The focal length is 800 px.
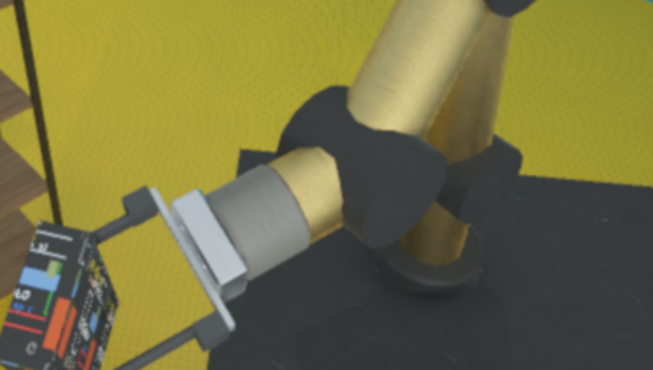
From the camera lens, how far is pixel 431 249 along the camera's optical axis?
92.3 cm

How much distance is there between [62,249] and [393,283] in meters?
0.506

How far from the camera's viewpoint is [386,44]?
0.639 meters

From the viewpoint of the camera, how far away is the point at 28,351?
19.02 inches

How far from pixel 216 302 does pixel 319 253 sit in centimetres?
38.7

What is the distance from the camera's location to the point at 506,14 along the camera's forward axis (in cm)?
65.5

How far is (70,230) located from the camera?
51.6 centimetres

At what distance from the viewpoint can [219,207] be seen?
0.598m

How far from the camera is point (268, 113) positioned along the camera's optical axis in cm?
245.0

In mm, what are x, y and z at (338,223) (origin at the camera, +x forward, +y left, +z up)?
(639, -8, -30)

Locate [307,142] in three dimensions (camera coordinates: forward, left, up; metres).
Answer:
(0.639, 0.016, 0.033)

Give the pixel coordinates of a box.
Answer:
(60, 318)

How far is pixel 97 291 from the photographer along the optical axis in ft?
1.899
